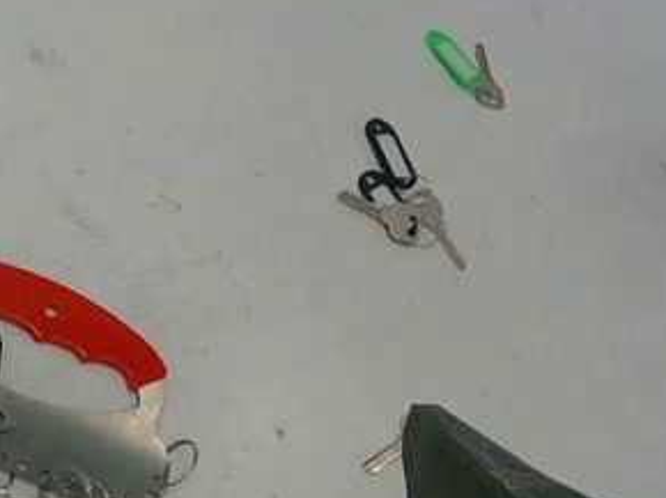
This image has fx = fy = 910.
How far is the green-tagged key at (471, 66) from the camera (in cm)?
60.7
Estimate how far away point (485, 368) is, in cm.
50.1
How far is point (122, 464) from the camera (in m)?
0.39
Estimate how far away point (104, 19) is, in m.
0.48
